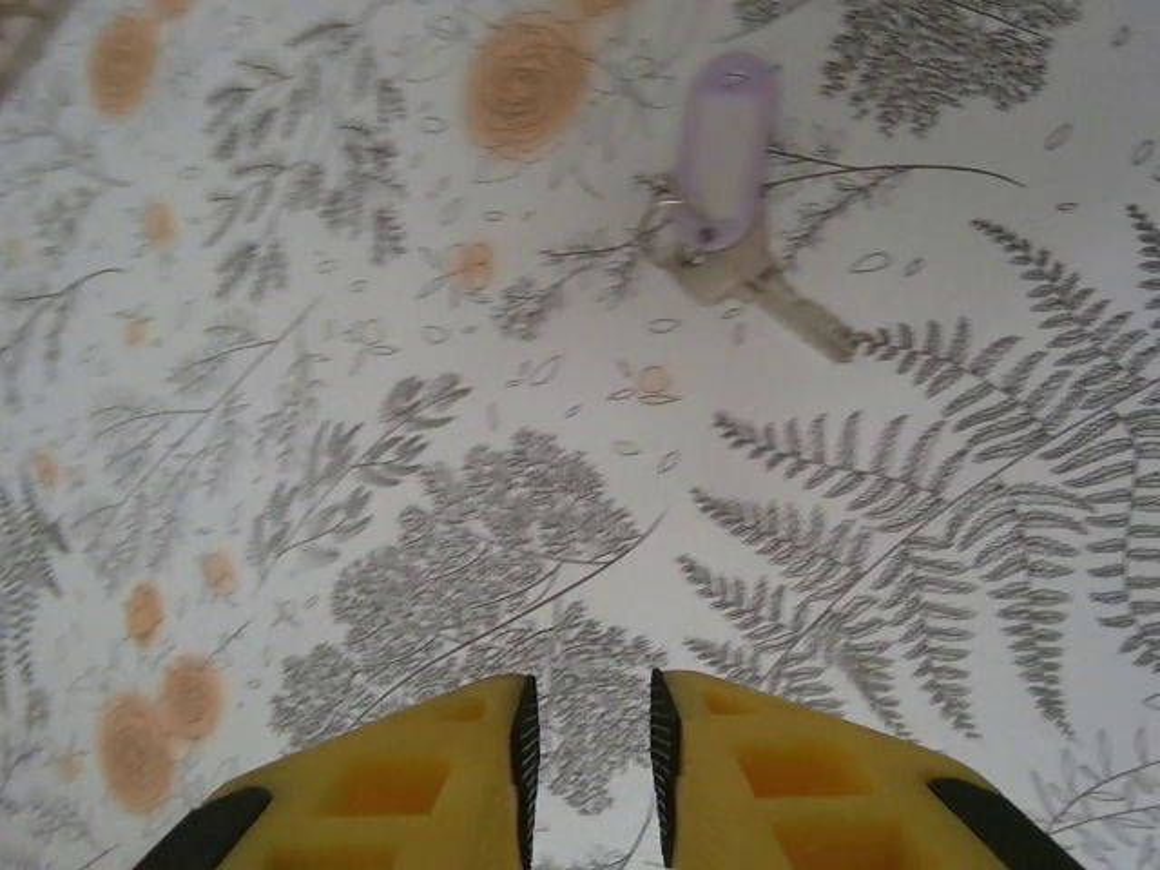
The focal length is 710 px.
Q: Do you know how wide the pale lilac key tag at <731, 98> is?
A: ~0.022 metres
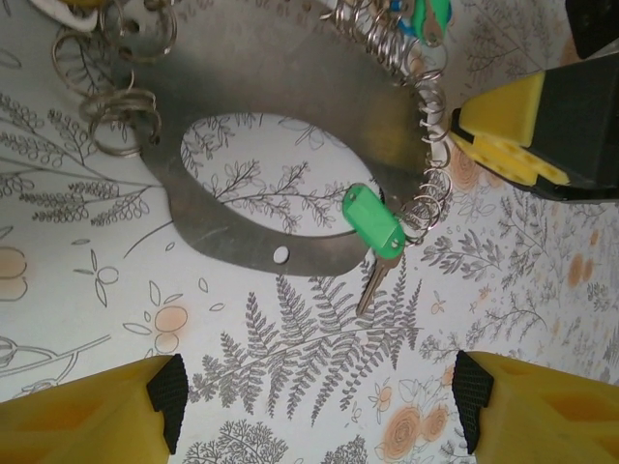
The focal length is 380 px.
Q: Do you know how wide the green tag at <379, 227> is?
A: ~0.021 metres
